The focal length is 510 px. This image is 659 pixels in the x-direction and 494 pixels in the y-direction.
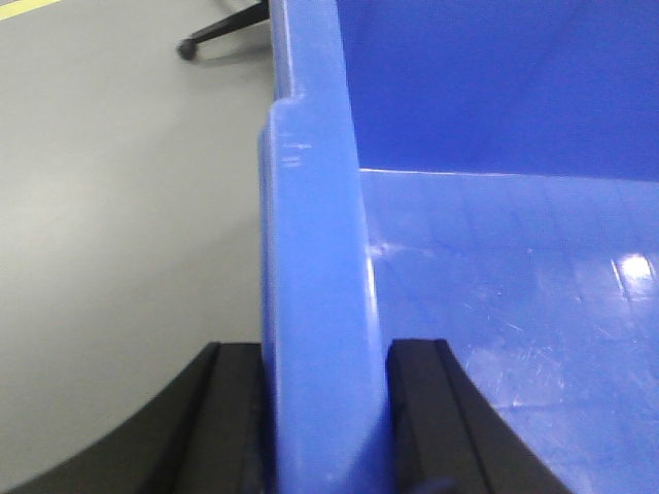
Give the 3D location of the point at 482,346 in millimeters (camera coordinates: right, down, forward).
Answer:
(90, 66, 281)

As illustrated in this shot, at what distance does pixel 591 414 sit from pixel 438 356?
0.725ft

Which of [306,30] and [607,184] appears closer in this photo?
[306,30]

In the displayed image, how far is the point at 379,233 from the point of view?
11.98 inches

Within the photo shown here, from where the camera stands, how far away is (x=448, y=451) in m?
0.079

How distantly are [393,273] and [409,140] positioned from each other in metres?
0.080

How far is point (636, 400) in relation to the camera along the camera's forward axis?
0.285 m

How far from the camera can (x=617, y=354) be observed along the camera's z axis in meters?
0.294

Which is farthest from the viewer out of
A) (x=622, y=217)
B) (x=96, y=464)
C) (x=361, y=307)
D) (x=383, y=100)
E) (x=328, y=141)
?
(x=622, y=217)

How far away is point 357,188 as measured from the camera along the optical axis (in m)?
0.127

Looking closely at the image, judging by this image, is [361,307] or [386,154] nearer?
[361,307]

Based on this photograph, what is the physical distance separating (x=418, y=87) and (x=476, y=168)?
3.56 inches

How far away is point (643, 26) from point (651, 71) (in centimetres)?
3.2

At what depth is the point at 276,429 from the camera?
3.67 inches

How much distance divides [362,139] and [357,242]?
0.196 m

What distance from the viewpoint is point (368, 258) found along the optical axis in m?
0.114

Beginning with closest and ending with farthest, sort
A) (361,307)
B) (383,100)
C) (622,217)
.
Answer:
(361,307) → (383,100) → (622,217)

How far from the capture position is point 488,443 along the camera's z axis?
3.16 inches

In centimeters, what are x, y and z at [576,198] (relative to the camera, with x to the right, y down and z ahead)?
(17.1, -1.8, 34.0)

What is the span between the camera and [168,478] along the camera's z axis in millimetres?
74

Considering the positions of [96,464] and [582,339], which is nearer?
[96,464]

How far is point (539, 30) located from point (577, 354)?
0.176 m

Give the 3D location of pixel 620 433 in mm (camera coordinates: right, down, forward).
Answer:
(162, 112, 275)
